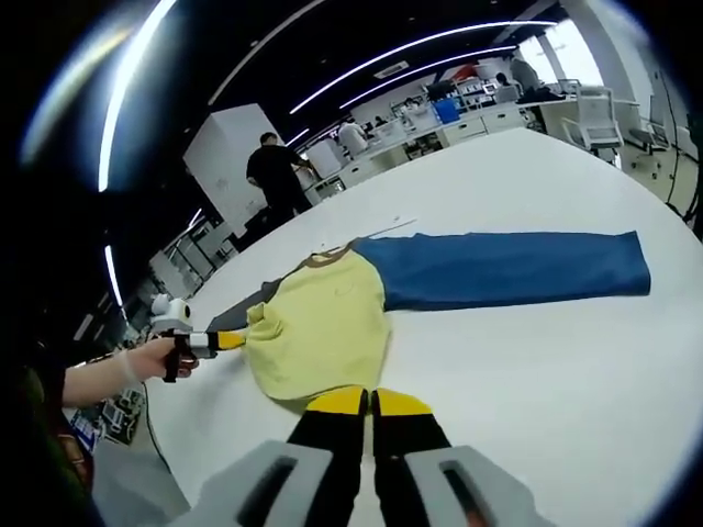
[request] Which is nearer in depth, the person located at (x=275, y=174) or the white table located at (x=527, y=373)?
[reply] Pretty sure it's the white table.
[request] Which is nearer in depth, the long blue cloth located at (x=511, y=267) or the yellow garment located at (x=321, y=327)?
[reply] Pretty sure it's the long blue cloth.
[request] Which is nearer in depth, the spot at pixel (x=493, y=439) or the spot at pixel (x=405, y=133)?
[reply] Pretty sure it's the spot at pixel (x=493, y=439).
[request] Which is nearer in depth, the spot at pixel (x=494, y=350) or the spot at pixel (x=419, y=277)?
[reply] Pretty sure it's the spot at pixel (x=494, y=350).
